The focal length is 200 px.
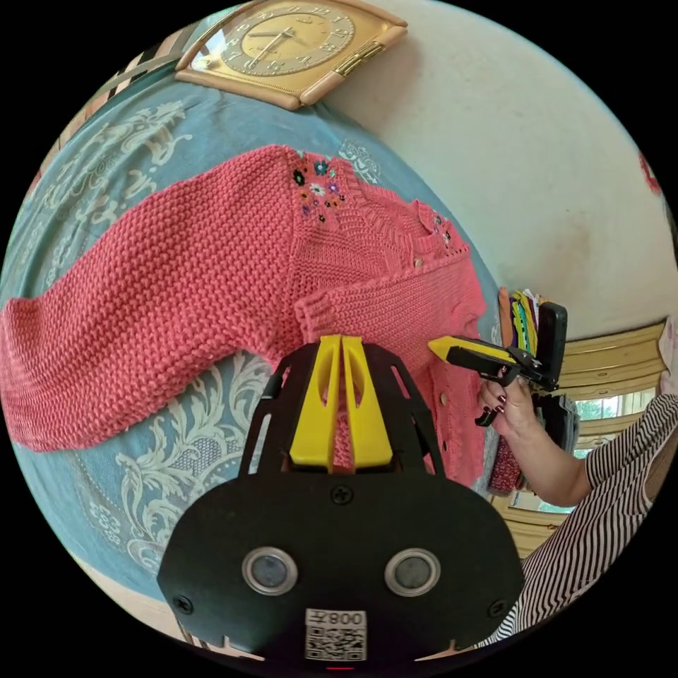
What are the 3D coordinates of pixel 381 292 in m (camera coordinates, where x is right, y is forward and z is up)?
(0.059, 0.275, 0.077)

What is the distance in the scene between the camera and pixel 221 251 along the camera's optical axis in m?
0.173

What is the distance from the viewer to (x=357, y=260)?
0.931 ft

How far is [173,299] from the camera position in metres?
0.147

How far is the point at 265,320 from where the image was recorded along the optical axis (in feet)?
0.590

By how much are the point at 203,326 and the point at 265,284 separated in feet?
0.258

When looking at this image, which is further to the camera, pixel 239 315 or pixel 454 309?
pixel 454 309

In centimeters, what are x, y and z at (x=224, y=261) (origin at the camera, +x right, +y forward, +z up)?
(-12.1, 17.5, 8.7)

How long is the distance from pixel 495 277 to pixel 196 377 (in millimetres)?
1224

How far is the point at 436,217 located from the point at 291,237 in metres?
0.457

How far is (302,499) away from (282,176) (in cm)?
31.5

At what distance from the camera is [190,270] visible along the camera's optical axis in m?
0.155

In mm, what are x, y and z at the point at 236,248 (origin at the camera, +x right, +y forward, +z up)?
(-113, 183, 105)

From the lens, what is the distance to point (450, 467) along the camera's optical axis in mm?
371

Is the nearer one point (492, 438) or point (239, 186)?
point (239, 186)

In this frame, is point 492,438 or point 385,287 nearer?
point 385,287

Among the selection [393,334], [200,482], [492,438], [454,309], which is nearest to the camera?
[200,482]

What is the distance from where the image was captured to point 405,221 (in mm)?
375

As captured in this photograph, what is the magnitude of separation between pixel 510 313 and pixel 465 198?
63.2 centimetres

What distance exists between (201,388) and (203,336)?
0.060 metres

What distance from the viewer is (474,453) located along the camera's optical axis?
1.472 ft

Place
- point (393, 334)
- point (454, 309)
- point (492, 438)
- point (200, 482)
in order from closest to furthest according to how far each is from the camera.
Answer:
1. point (200, 482)
2. point (393, 334)
3. point (454, 309)
4. point (492, 438)

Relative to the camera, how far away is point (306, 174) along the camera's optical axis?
0.235 meters
